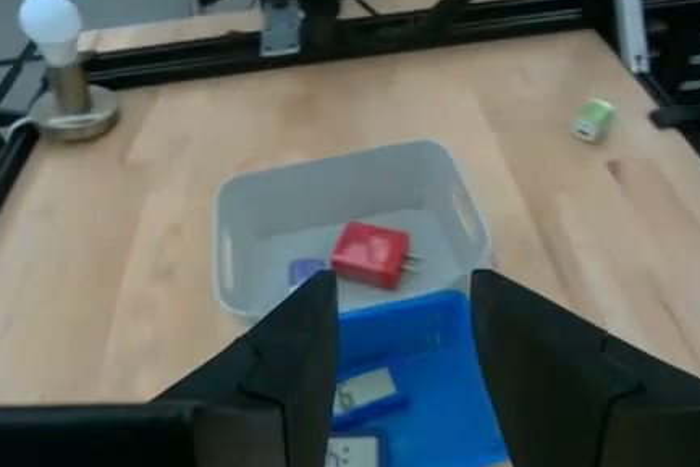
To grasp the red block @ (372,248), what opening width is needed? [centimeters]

5.8 centimeters

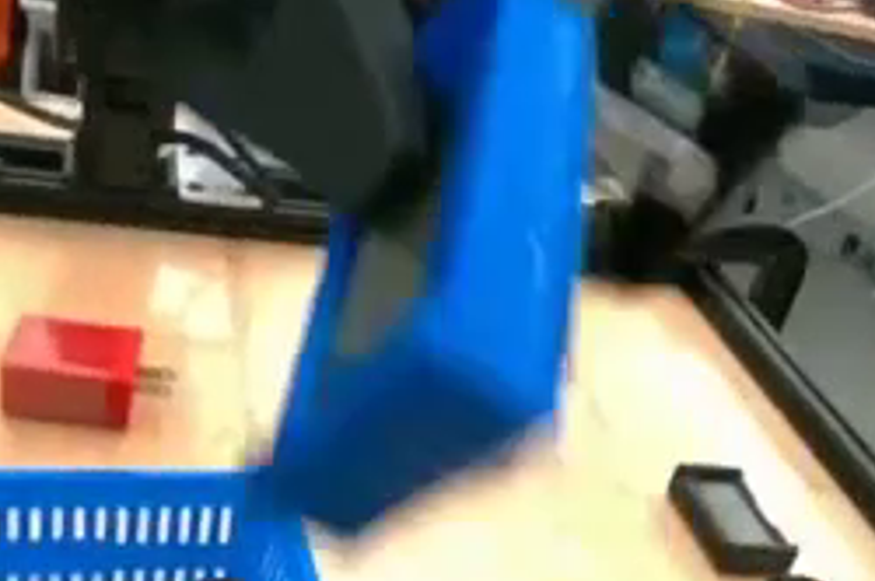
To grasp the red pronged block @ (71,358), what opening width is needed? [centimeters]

5.3 centimeters

